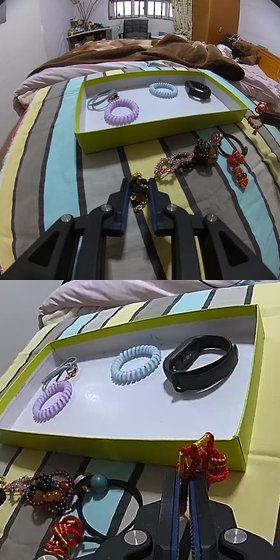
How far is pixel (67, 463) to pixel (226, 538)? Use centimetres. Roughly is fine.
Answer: ~19 centimetres.
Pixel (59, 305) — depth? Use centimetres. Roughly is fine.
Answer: ~77 centimetres.
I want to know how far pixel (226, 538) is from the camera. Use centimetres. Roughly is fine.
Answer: ~7 centimetres.
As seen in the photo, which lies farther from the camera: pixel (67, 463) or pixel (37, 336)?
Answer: Pixel (37, 336).
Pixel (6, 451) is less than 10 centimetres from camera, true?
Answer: No.
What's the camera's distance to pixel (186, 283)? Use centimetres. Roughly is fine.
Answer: ~52 centimetres.
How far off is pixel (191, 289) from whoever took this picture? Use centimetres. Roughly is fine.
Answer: ~52 centimetres.
